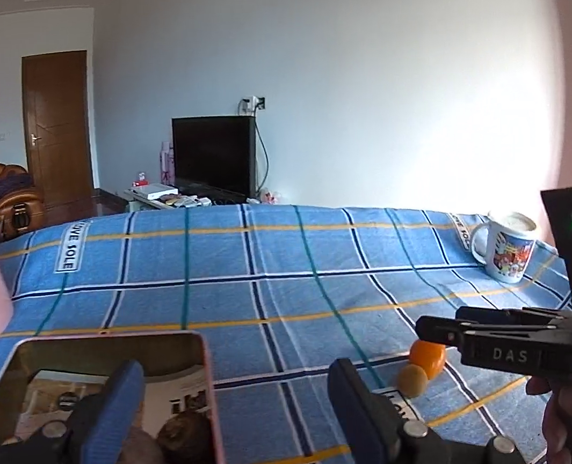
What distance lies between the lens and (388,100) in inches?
49.82

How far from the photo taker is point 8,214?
2216 mm

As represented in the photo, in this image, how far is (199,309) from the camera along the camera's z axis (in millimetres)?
320

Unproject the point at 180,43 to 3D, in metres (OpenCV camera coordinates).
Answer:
(-0.715, -1.451, 2.082)

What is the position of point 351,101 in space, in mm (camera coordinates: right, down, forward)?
(306, -587, 1378)

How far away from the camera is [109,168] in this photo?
3.521 m

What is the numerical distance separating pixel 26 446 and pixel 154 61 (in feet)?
9.707

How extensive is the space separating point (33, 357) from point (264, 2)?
6.337ft

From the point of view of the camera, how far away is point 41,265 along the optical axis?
33.5 cm

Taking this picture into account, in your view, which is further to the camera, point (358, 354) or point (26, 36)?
point (26, 36)

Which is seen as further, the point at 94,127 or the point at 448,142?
the point at 94,127

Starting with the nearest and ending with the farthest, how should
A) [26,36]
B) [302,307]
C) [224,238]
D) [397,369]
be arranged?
[397,369] < [302,307] < [224,238] < [26,36]

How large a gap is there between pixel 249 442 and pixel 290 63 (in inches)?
66.47

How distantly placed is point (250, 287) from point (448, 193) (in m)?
1.097

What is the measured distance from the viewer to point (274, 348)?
27.2 centimetres

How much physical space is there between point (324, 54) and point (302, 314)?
1.427 meters

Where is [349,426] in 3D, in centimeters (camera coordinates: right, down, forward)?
(2.1, 5.8, 8.6)

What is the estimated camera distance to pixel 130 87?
274.7 cm

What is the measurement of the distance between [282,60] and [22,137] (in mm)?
3418

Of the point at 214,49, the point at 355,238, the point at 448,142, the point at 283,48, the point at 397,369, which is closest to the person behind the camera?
the point at 397,369

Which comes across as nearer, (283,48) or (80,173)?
(283,48)

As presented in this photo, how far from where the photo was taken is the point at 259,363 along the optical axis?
25.1 centimetres

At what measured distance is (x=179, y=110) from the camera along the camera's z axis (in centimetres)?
226.9
